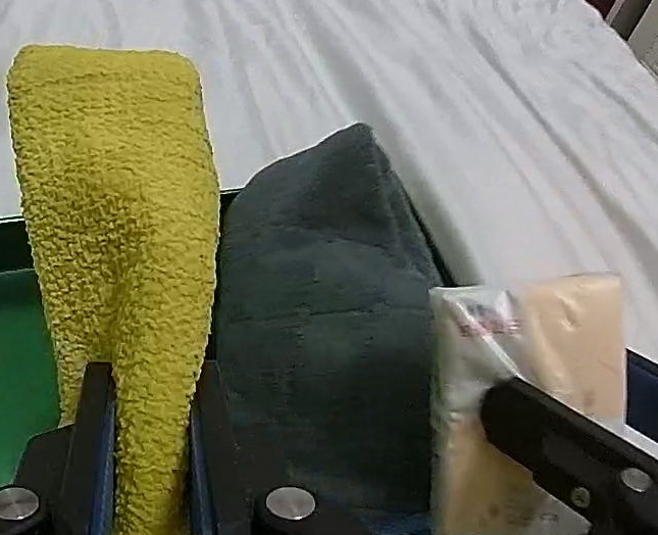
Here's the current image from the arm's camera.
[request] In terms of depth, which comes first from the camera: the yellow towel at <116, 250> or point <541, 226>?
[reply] the yellow towel at <116, 250>
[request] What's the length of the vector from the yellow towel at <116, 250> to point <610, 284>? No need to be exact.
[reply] 0.13 metres
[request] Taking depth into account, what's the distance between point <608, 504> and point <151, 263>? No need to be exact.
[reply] 0.10 metres
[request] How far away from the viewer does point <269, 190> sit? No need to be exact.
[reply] 0.25 metres
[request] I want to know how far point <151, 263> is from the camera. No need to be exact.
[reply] 0.11 metres
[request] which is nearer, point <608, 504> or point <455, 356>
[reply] point <608, 504>
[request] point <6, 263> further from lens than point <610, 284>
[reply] yes
